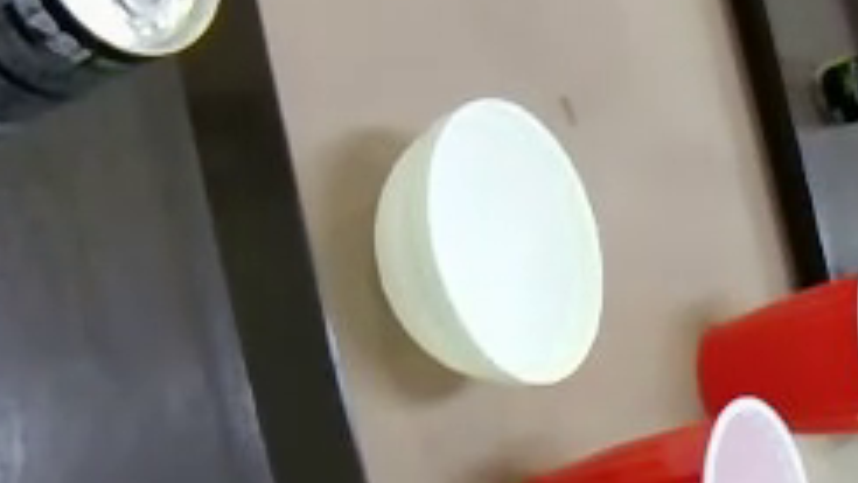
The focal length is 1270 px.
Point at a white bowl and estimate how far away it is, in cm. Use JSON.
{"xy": [485, 229], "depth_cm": 47.3}
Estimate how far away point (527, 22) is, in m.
0.607
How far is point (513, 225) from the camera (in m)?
0.491
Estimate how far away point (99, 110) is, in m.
0.372
